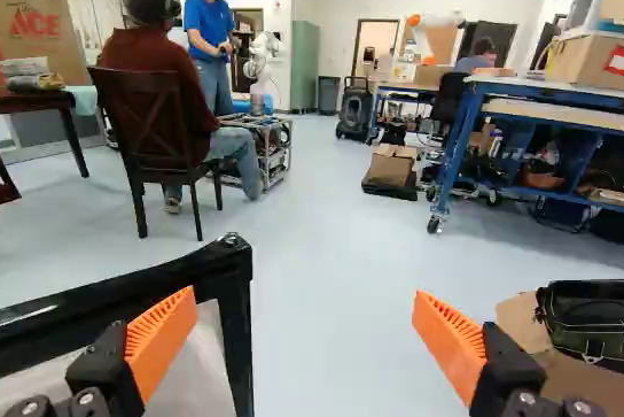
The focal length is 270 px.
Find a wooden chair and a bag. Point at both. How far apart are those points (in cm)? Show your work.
Wooden chair: at (154, 137), depth ≈ 136.2 cm
Bag: at (607, 322), depth ≈ 79.0 cm
Gap in the image plane ≈ 181.8 cm
Depth gap = 136.2 - 79.0 = 57.2 cm
Distance = √(gap in the image plane² + depth gap²) = √(181.8² + 57.2²) = 190.6 cm
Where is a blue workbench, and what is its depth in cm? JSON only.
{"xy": [465, 137], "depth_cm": 176.8}
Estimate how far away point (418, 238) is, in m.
1.914
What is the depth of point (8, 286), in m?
1.214
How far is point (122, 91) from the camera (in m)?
1.240
